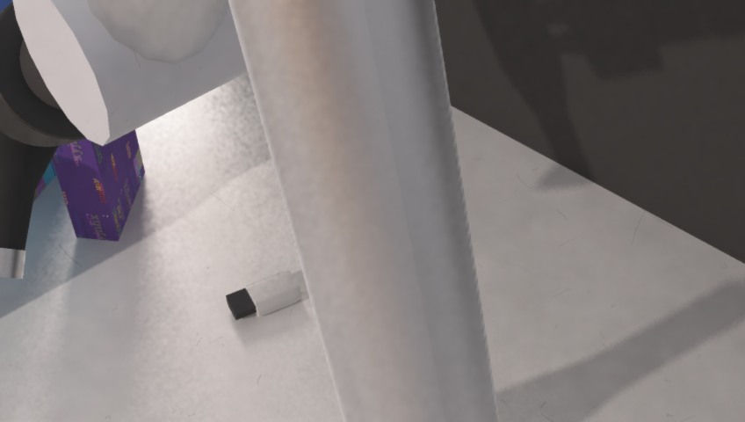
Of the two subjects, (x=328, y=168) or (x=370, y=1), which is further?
(x=328, y=168)

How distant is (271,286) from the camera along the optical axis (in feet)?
2.931

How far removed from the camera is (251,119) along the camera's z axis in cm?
105.9

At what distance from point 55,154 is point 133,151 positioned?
100 mm

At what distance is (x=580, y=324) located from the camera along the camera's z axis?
885 mm

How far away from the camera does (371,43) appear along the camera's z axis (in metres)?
0.292

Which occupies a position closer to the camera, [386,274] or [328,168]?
[328,168]

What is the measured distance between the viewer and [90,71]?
0.417 m

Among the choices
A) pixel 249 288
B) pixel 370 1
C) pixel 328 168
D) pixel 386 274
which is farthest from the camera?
pixel 249 288

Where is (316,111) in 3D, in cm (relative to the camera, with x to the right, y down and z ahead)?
(-1.6, -2.8, 30.4)

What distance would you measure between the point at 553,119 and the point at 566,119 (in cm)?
1.5

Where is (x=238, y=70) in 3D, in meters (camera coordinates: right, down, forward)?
(-0.058, -0.060, 0.466)

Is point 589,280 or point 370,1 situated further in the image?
point 589,280

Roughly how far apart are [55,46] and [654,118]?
0.588 metres

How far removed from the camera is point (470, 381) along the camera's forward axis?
375 mm

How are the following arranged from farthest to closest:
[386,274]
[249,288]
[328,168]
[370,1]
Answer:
1. [249,288]
2. [386,274]
3. [328,168]
4. [370,1]

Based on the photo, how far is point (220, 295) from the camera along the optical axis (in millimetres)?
909

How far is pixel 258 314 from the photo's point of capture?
88.5 centimetres

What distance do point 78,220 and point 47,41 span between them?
512 mm

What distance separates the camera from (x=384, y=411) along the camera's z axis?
373 mm

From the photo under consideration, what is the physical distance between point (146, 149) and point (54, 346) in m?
0.232

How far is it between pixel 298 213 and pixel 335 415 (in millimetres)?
517

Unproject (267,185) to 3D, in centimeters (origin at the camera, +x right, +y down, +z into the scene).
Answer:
(-9.6, -2.3, 99.6)
